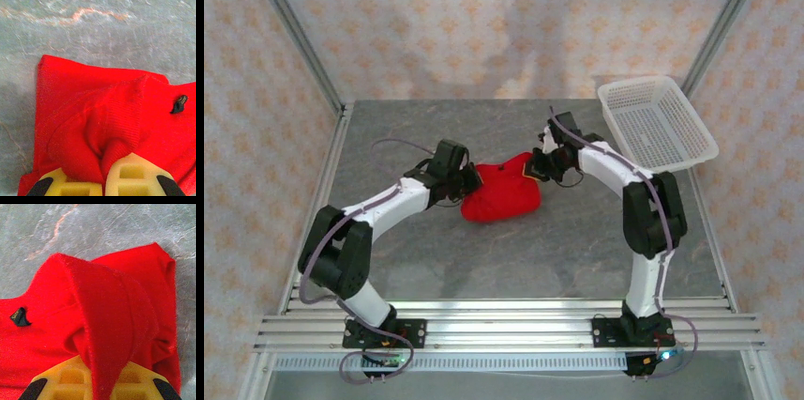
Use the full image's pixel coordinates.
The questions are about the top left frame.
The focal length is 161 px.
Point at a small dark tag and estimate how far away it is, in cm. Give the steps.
Pixel: (178, 104)
Edge pixels: (176, 113), (183, 94)
Span in pixels = √((183 − 176)² + (113 − 94)²) = 20 px
Real span ≈ 1.7 cm
Depth = focal length × real span ÷ span in pixels = 161 × 1.7 ÷ 20 = 13.7 cm
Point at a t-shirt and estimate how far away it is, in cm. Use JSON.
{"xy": [109, 130], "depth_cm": 7.8}
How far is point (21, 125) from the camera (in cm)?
15.5
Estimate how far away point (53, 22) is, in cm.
16.9
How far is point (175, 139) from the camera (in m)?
0.131
